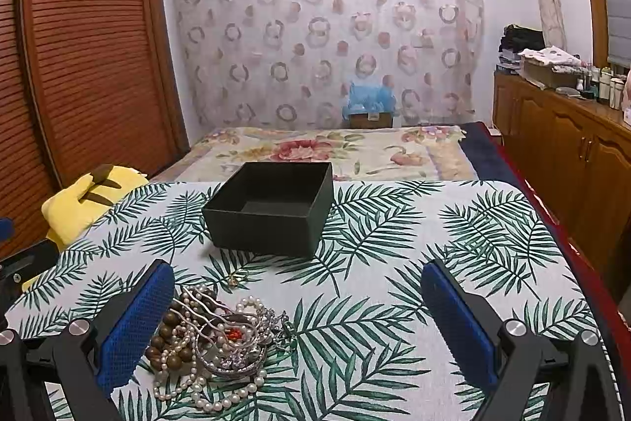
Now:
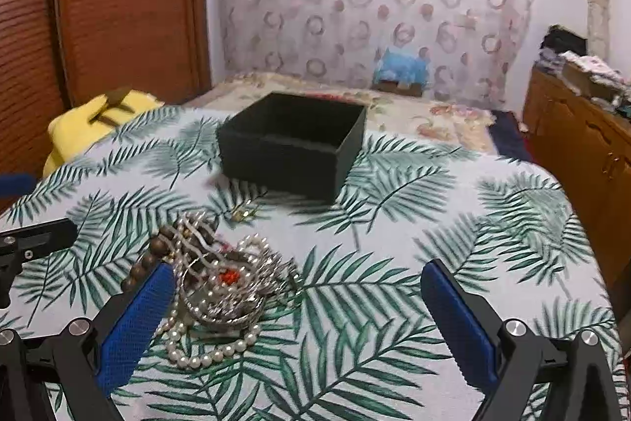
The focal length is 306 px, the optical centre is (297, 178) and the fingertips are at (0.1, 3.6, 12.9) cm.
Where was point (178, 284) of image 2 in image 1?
[193, 344]
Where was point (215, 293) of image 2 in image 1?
[225, 350]
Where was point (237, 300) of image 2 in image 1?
[243, 353]
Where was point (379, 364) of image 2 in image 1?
[367, 386]
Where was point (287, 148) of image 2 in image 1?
[264, 217]
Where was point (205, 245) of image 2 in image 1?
[209, 311]
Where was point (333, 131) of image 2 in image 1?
[304, 193]
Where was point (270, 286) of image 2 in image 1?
[268, 338]
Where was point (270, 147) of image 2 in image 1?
[250, 219]
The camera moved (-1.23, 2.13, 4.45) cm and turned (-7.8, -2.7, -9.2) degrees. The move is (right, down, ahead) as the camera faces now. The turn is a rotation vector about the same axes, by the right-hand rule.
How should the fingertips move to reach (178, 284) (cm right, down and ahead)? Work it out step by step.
In image 1: (193, 344)
Lens distortion: too large to triangulate
Depth ≈ 19.2 cm
Right of the camera ≈ -8.3 cm
Down from the camera ≈ 7.3 cm
Offset = (right, down, depth) - fingertips = (-8.3, 7.3, 19.2) - (0.1, 3.6, 12.9) = (-8.4, 3.7, 6.3) cm
Between the fingers? no
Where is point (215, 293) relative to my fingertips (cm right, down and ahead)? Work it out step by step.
In image 1: (225, 350)
Lens distortion: too large to triangulate
Depth ≈ 18.6 cm
Right of the camera ≈ -5.4 cm
Down from the camera ≈ 7.6 cm
Offset = (right, down, depth) - fingertips = (-5.4, 7.6, 18.6) - (0.1, 3.6, 12.9) = (-5.5, 4.0, 5.7) cm
Between the fingers? no
